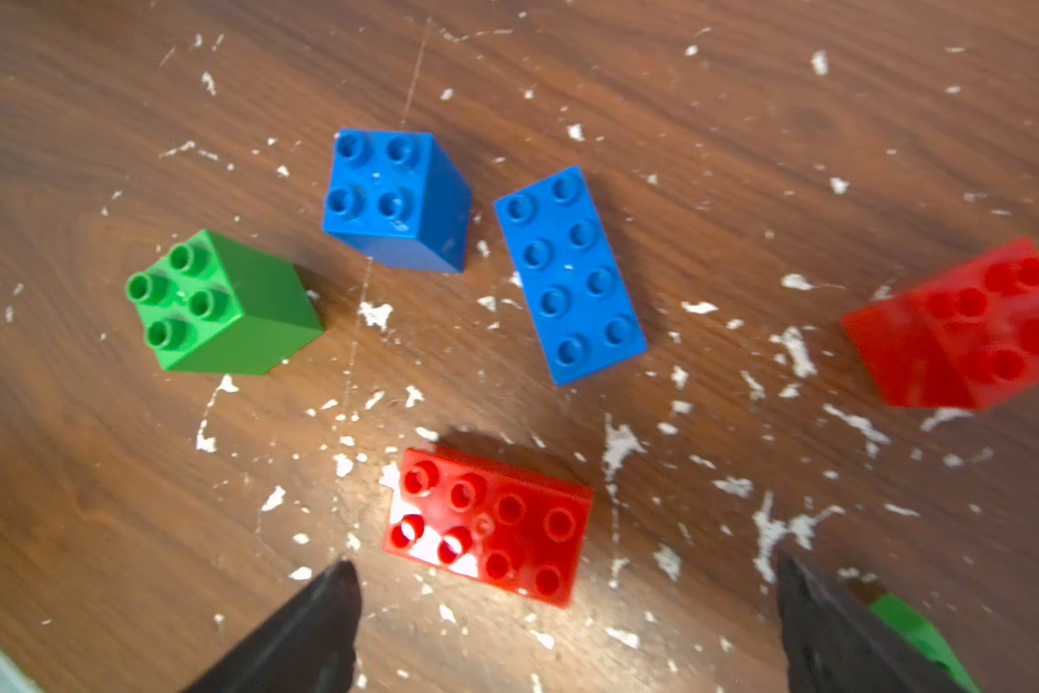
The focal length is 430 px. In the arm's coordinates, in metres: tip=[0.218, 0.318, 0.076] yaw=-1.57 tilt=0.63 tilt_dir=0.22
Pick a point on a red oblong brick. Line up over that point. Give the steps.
Red oblong brick: at (487, 526)
Spot straight below the gripper: (575, 537)
Gap right in the image ≈ -0.028 m
Gap up in the image ≈ 0.001 m
Image right, in the arm's axes = (cos(yaw), sin(yaw)) = (cos(-1.57), sin(-1.57)) = (0.001, -1.000)
Image up, in the arm's axes = (-sin(yaw), cos(yaw)) = (1.000, 0.001)
Move = gap right · image right + gap up · image up = -0.028 · (0.001, -1.000) + 0.001 · (1.000, 0.001) = (0.001, 0.028) m
New position = tip + move = (0.218, 0.318) + (0.001, 0.028) = (0.219, 0.346) m
Length of the move = √(0.001² + 0.028²) = 0.028 m
Lined up before moving (within 0.02 m)? 0.028 ≥ 0.02, so no
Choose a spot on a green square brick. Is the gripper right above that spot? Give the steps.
Green square brick: at (219, 303)
Spot straight below the gripper: (575, 537)
Gap right in the image ≈ -0.110 m
Gap up in the image ≈ 0.065 m
Image right, in the arm's axes = (cos(yaw), sin(yaw)) = (cos(-1.57), sin(-1.57)) = (0.001, -1.000)
Image up, in the arm's axes = (-sin(yaw), cos(yaw)) = (1.000, 0.001)
Move = gap right · image right + gap up · image up = -0.110 · (0.001, -1.000) + 0.065 · (1.000, 0.001) = (0.065, 0.110) m
New position = tip + move = (0.218, 0.318) + (0.065, 0.110) = (0.283, 0.428) m
Length of the move = √(0.065² + 0.110²) = 0.128 m
Lined up (within 0.02 m)? 0.128 ≥ 0.02, so no
